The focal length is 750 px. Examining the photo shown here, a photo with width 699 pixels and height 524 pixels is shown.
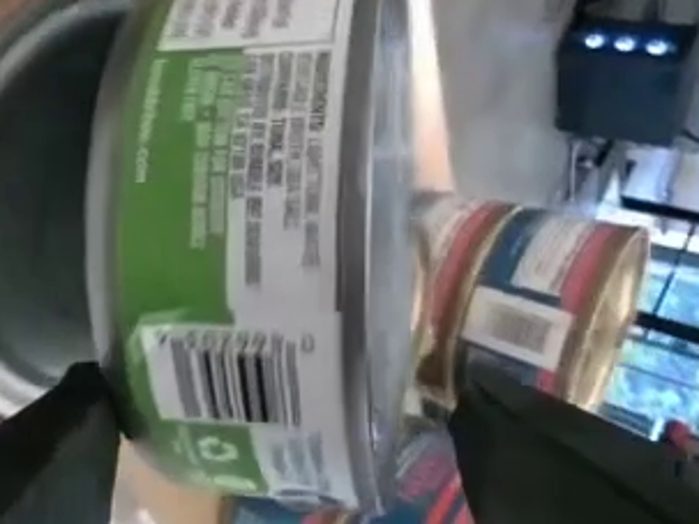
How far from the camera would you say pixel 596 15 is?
3.161 meters

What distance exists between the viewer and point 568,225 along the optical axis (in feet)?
0.912

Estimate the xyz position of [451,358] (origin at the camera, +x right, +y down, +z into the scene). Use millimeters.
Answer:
(35, 34, 276)

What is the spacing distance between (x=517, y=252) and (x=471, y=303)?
0.92 inches

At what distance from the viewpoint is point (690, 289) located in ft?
12.377

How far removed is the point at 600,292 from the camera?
0.258 m

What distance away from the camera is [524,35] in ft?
8.723

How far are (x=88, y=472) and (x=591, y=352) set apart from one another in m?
0.210

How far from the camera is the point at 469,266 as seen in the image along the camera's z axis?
273 mm

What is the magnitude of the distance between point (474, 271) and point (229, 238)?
0.644ft

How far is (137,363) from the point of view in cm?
8.9

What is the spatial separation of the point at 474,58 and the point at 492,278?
214.5 cm

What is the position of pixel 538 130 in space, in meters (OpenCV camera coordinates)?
(0.722, -0.515, 3.111)

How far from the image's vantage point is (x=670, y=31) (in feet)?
9.778

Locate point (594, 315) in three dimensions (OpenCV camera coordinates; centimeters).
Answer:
(7.7, 1.7, 25.6)

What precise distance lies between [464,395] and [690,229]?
394.0 cm

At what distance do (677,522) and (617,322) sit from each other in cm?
22.5

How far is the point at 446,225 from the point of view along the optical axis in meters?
0.285
